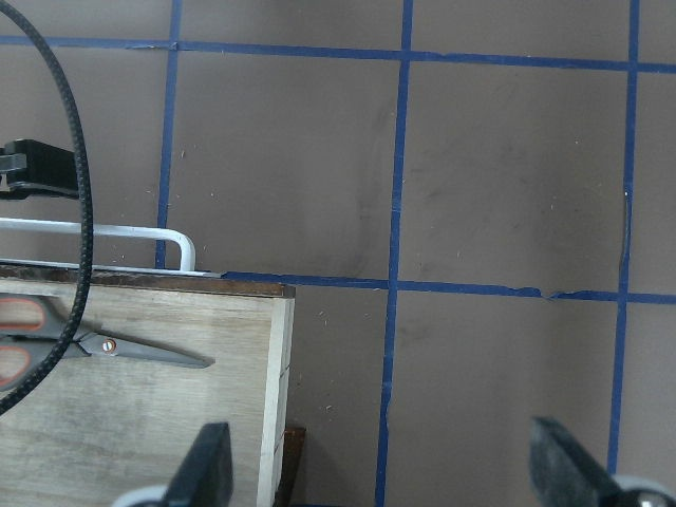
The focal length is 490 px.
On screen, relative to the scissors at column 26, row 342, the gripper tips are lower.
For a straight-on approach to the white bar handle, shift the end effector 0.23 meters to the left and 0.06 meters up.
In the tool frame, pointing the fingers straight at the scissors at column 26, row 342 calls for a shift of 0.26 meters to the left and 0.04 meters down.
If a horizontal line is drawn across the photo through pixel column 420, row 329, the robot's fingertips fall below it.
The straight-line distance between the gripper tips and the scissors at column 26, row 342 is 0.35 meters.
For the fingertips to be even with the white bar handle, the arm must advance 0.21 meters.
